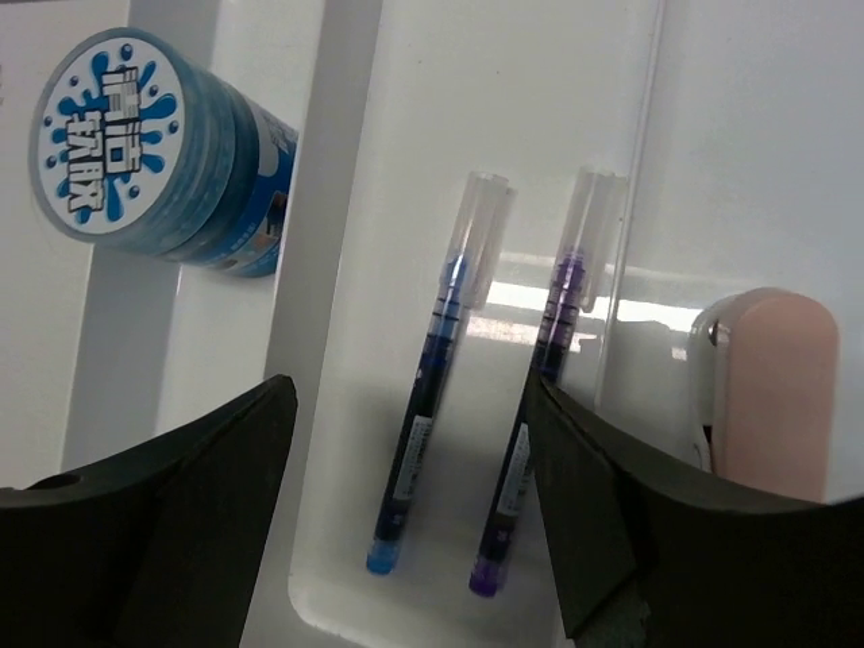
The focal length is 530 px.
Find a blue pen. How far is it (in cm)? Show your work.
Pixel: (475, 243)
Edge pixels: (383, 574), (494, 175)
Size in pixels = sqrt((494 - 383)^2 + (574 - 175)^2) = 414 px
Physical size: about 14.4 cm
Depth = focal length * physical size / size in pixels = 530 * 14.4 / 414 = 18.4 cm
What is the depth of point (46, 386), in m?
0.258
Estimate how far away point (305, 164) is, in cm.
17.3
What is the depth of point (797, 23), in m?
0.155
